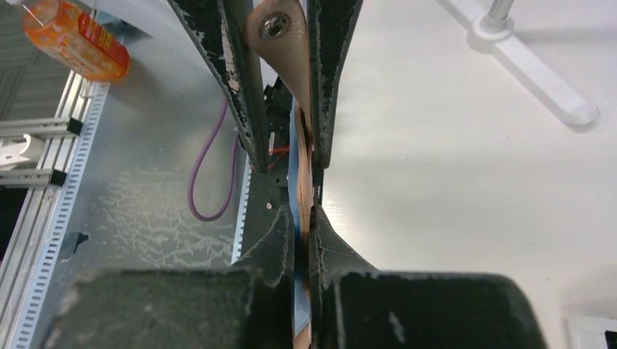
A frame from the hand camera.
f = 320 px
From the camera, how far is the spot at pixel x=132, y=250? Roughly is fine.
52 cm
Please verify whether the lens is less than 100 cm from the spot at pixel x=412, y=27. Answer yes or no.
Yes
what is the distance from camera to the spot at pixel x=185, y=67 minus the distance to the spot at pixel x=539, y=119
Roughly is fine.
19 cm
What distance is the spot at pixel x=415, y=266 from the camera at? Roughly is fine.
41 cm
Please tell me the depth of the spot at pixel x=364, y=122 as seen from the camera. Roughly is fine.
49 cm
